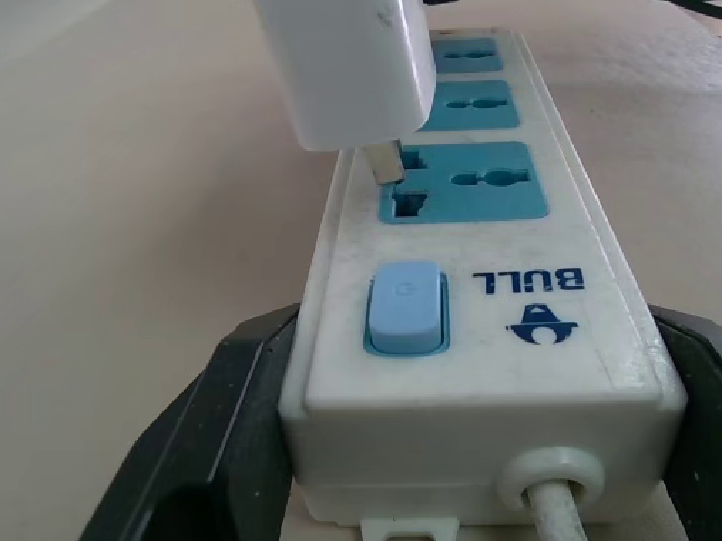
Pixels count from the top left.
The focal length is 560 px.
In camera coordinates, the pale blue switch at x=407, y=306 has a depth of 88 mm.
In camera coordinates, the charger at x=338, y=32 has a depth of 85 mm.
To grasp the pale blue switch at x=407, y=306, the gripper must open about 12 mm.
